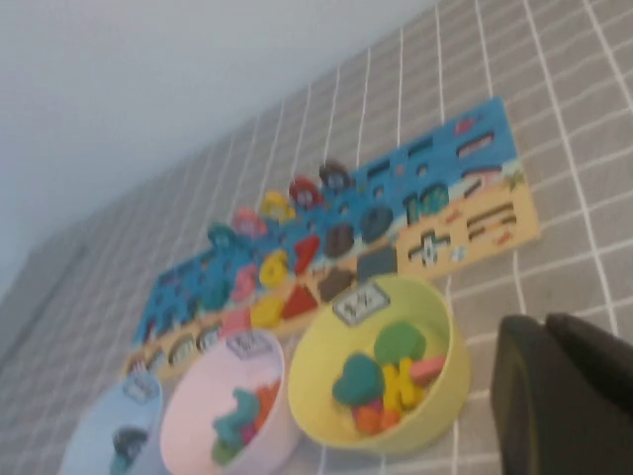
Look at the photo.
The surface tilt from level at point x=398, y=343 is 0°.
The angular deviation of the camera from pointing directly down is 58°.
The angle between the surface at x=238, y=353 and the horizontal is 77°.
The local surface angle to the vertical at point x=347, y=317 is 15°.
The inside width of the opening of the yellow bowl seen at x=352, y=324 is 11 centimetres.
